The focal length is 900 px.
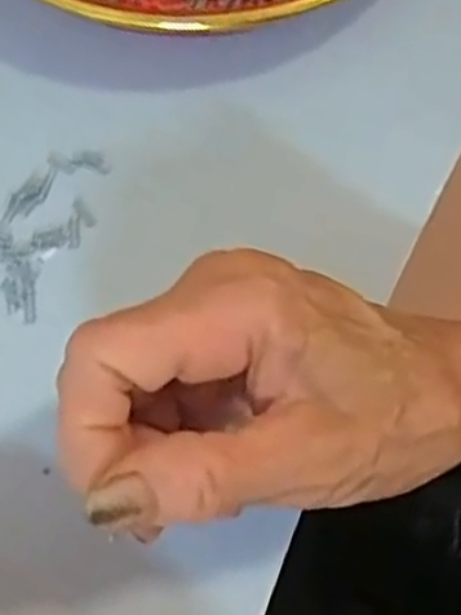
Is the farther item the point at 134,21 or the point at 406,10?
the point at 406,10

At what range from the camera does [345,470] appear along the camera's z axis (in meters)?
0.225

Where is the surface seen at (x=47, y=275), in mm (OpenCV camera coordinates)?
(-62, -11, 301)

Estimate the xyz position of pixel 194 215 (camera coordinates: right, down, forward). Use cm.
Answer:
(-1.3, -3.2, 31.4)

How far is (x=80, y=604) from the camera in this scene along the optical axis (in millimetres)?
265

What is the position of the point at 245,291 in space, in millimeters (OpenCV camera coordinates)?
(4, -4, 225)

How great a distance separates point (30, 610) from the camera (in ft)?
0.859

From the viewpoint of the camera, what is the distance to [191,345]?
0.734 feet

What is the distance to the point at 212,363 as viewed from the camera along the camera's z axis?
229 mm

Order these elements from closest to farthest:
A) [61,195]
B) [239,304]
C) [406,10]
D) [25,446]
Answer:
[239,304]
[25,446]
[61,195]
[406,10]

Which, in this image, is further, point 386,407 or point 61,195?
point 61,195

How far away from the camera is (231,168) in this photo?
317 millimetres

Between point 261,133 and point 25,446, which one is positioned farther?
point 261,133

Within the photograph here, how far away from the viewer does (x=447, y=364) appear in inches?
9.69

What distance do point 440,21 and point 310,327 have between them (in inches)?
14.83

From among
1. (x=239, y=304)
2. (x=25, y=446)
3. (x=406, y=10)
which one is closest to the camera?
(x=239, y=304)

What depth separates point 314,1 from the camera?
1.028 feet

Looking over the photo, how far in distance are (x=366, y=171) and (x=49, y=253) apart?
1.259 feet

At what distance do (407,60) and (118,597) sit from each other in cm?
41.7

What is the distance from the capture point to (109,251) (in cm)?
30.7

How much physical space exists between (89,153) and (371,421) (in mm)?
149

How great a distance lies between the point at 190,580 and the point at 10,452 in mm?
67

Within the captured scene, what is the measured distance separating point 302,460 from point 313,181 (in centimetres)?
12.7
